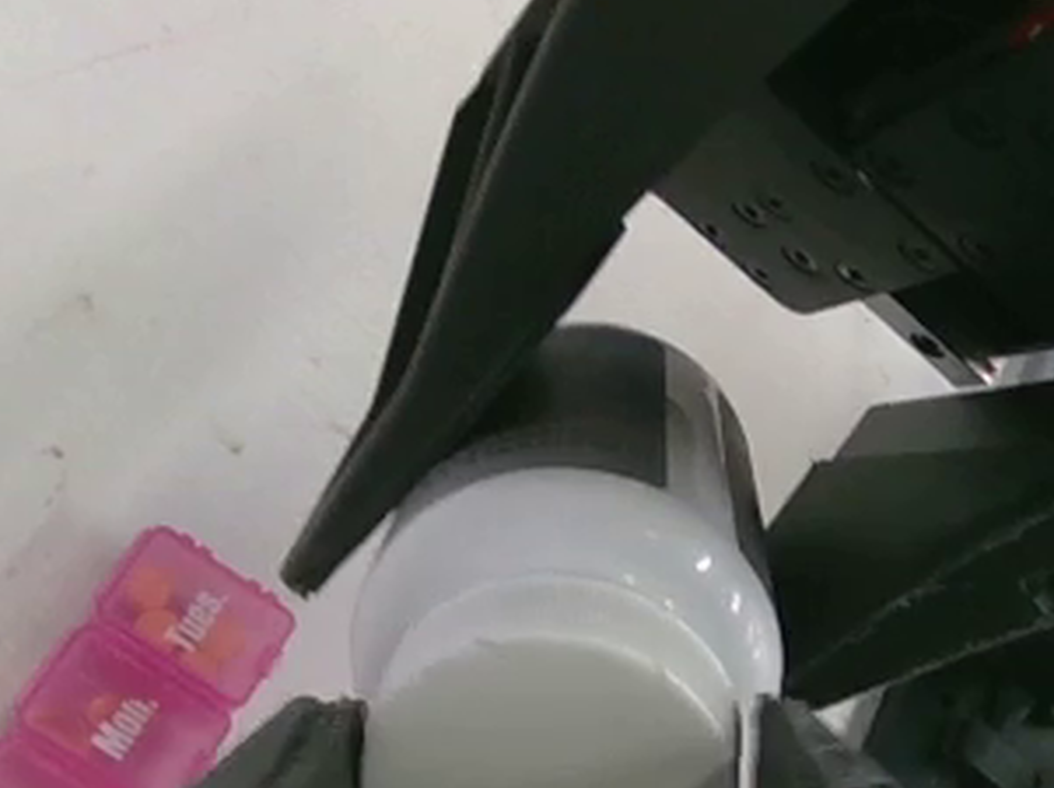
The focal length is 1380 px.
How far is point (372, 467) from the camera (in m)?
0.172
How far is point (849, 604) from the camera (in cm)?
17.3
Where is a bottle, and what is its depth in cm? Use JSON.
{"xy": [565, 632], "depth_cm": 13.2}
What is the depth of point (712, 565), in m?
0.148
